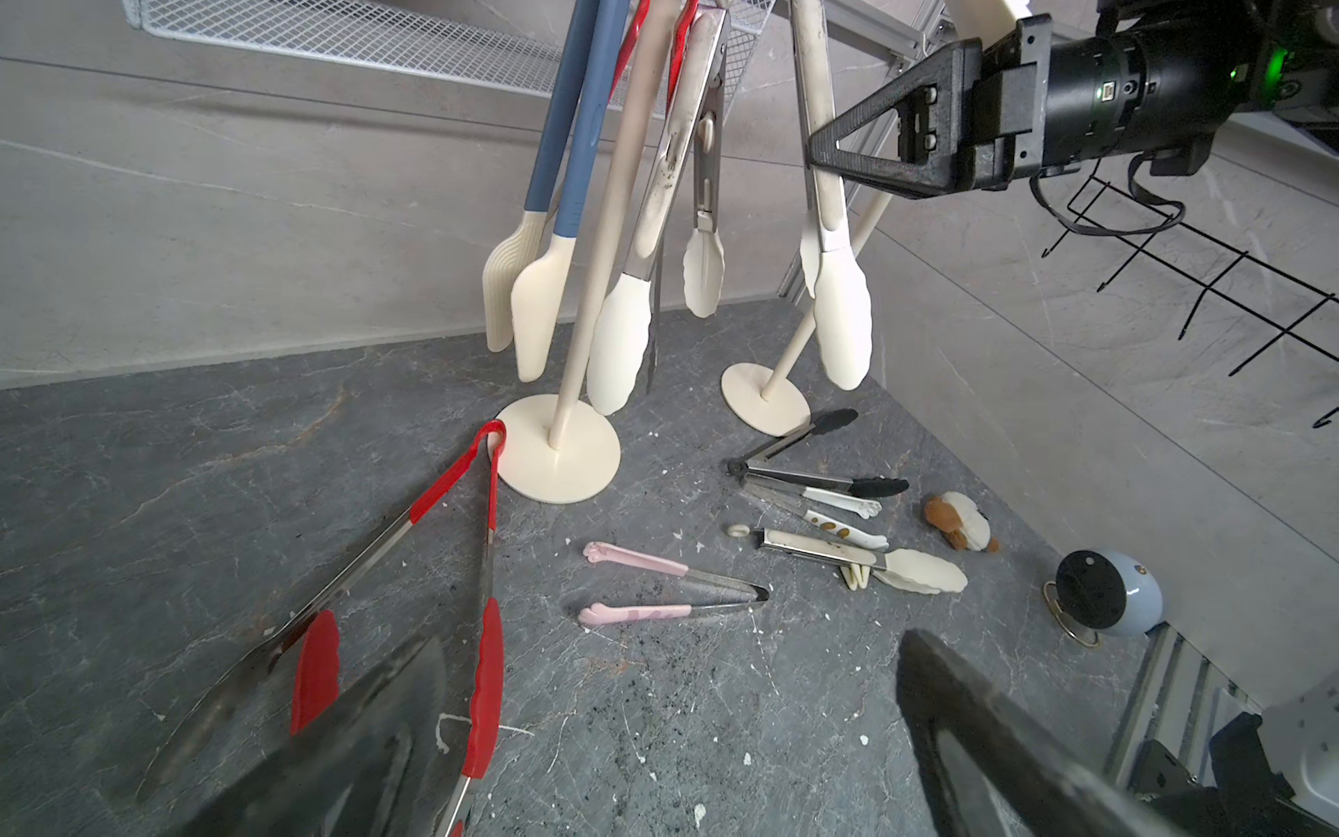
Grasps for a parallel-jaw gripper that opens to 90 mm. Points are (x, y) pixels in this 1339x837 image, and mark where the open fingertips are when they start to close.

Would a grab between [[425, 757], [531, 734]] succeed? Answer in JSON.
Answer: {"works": true}

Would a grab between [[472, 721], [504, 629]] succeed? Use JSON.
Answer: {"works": false, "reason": "too_narrow"}

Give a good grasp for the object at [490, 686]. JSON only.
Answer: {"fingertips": [[457, 688], [519, 687]]}

